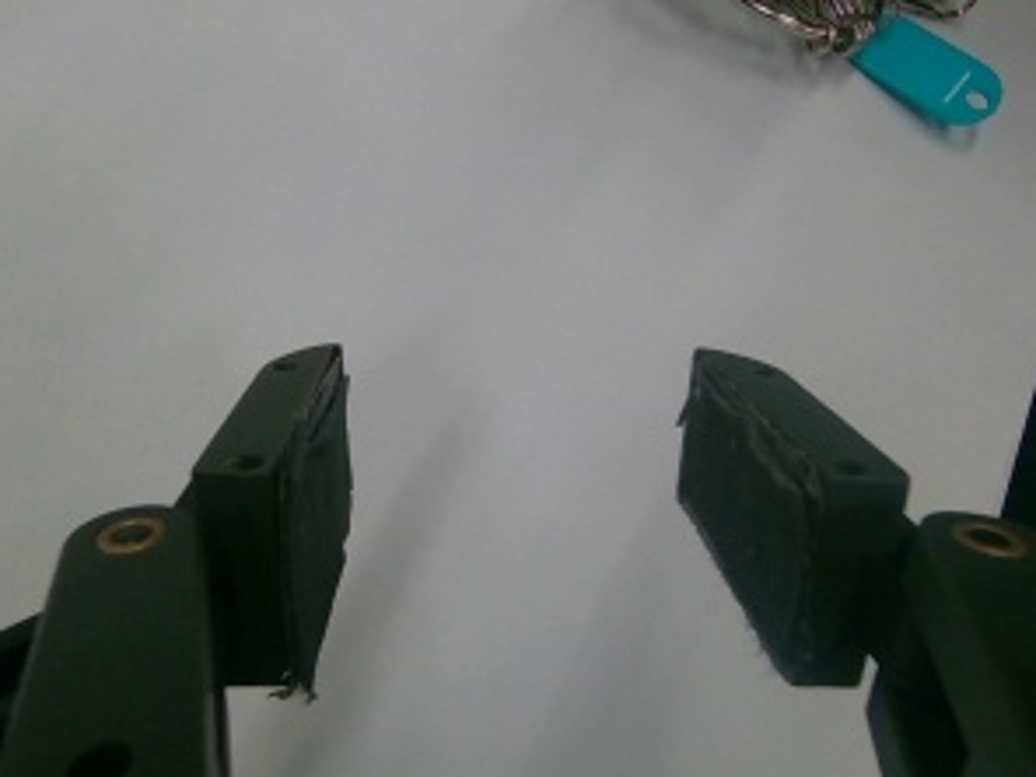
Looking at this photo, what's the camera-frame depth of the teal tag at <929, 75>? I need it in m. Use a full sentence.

The camera is separated from the teal tag at <929, 75> by 0.227 metres.

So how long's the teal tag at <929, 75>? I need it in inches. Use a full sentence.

Tip to tip, the teal tag at <929, 75> measures about 1.7 inches.

